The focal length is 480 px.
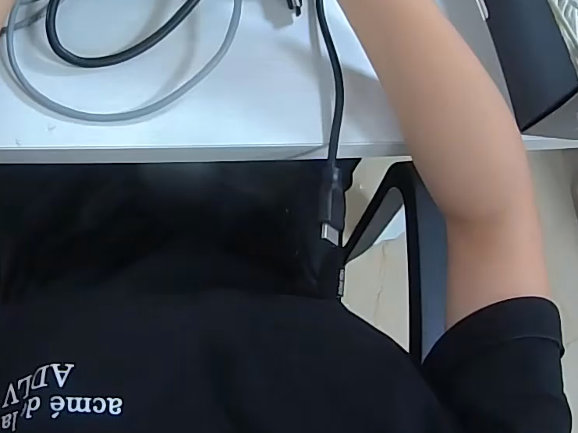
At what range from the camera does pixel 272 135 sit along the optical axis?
296mm

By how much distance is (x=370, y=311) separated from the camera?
43.84 inches

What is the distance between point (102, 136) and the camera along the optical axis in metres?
0.261

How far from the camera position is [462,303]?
29.8cm

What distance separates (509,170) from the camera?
10.99 inches

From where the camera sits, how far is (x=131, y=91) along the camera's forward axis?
0.895 feet

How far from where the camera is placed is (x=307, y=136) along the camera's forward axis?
0.302 metres

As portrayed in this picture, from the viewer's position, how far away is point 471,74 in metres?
0.265

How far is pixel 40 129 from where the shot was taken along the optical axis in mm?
248
